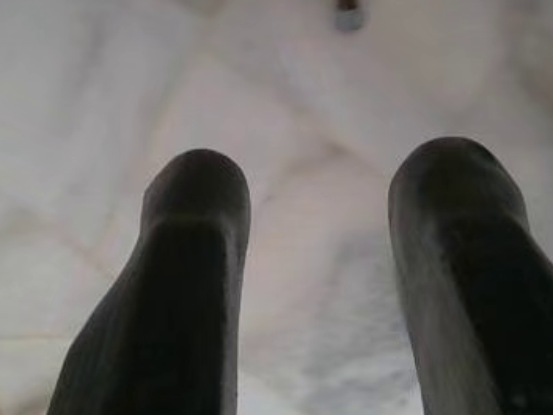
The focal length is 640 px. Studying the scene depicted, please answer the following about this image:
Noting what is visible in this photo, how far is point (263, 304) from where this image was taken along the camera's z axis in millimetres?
655

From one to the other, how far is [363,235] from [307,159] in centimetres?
9.1

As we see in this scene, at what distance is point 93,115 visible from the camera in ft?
2.229

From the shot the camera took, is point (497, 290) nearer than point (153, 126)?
Yes

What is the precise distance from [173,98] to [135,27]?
3.45 inches

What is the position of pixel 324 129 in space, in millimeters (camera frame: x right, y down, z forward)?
(47, -77, 638)

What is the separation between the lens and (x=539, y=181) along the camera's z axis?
61.0cm

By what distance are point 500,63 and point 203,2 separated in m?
0.300

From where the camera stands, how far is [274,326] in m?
0.654

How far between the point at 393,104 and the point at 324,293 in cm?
19.4

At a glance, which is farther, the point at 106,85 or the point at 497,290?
the point at 106,85

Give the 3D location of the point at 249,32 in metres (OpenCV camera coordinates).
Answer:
(-0.027, -0.177, 0.648)

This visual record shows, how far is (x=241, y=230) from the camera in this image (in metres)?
0.092

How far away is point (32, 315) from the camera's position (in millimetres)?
697

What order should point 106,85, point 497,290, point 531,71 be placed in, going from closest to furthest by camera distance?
point 497,290
point 531,71
point 106,85

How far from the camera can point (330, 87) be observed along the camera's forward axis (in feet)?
2.085

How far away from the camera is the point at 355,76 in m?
0.631

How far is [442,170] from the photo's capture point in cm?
9.1

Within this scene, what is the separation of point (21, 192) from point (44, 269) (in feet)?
0.281

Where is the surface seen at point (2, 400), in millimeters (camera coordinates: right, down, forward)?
(-289, 202, 707)

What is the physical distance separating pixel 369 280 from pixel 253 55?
249 millimetres

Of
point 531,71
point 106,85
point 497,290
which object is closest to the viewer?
point 497,290

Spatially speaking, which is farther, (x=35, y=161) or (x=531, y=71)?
(x=35, y=161)
